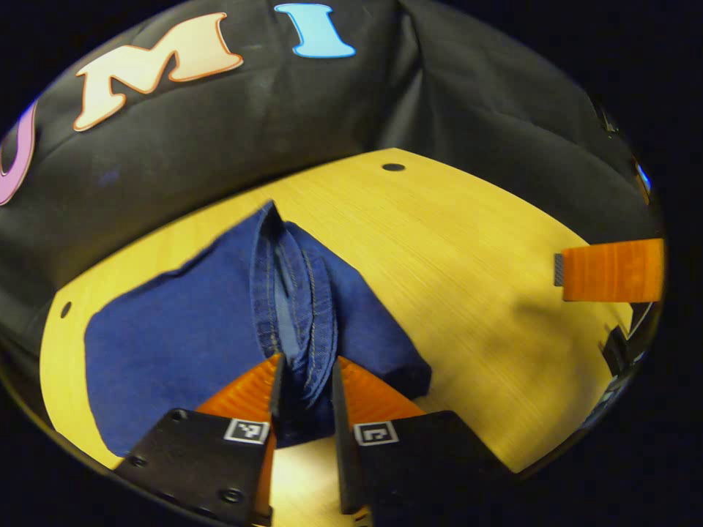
**Question:** Kindly provide the distance between the spot at (x=113, y=274) and the spot at (x=160, y=153). Use cm. Round it.
**Answer:** 27

**Question:** I want to know how far the spot at (x=179, y=162) is from the spot at (x=231, y=172). Use cm. Round it.
**Answer:** 10

**Question:** How far back from the lens is the spot at (x=123, y=285) (cm)? Round it.
**Answer:** 25

**Question:** Does the spot at (x=214, y=165) or the spot at (x=179, y=162) sit farther from the camera?
**Answer:** spot at (x=214, y=165)

